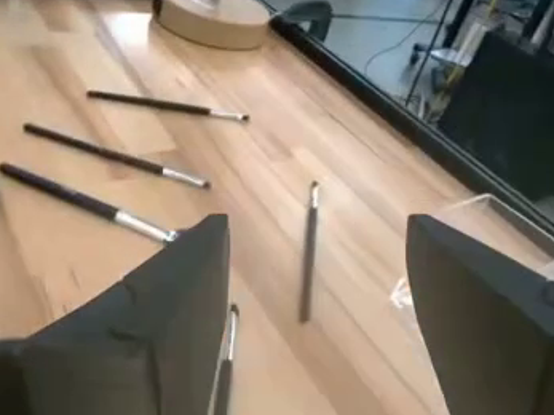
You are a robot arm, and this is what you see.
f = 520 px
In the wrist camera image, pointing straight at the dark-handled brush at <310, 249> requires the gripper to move down.
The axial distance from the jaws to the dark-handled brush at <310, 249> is 0.215 meters.
